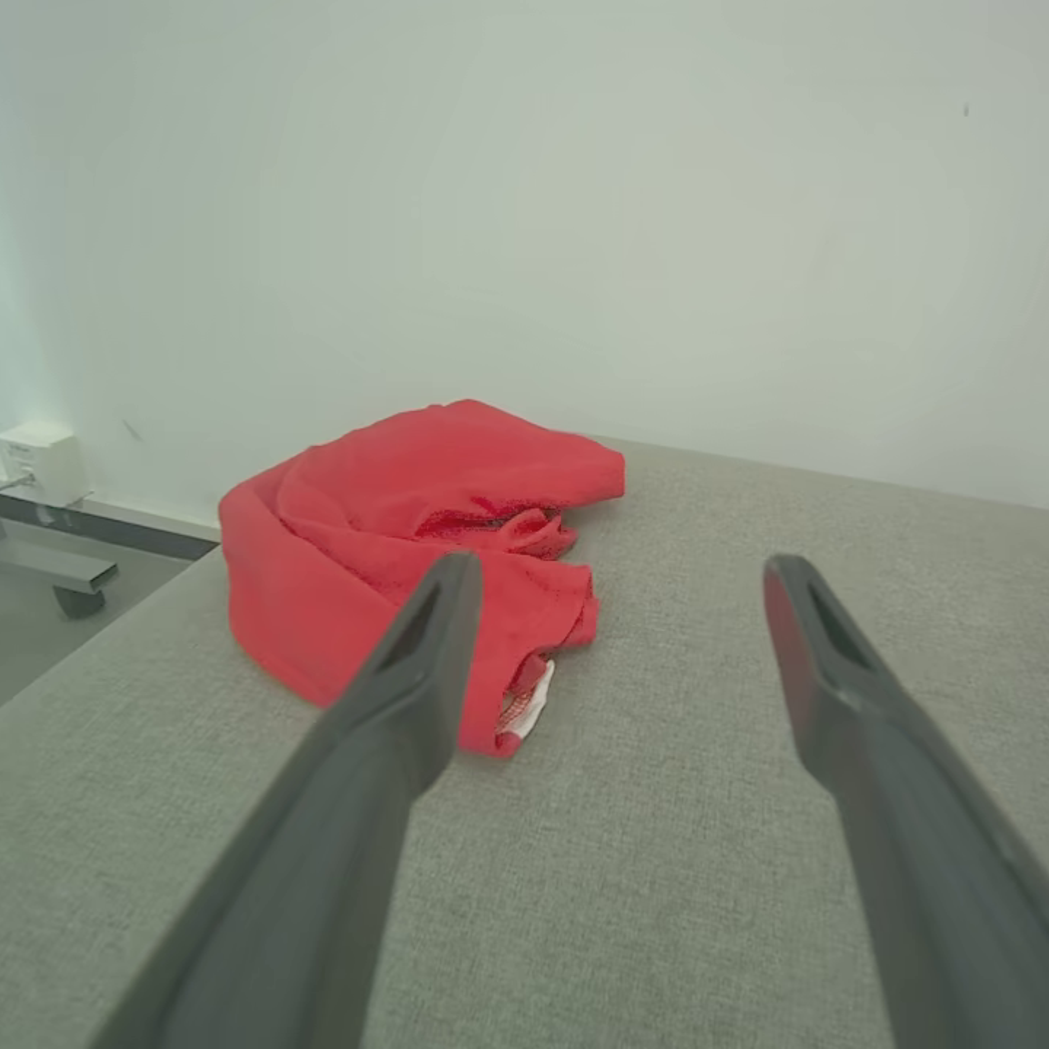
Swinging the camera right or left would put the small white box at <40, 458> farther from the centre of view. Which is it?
Right.
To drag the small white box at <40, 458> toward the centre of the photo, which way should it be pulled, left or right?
Right.
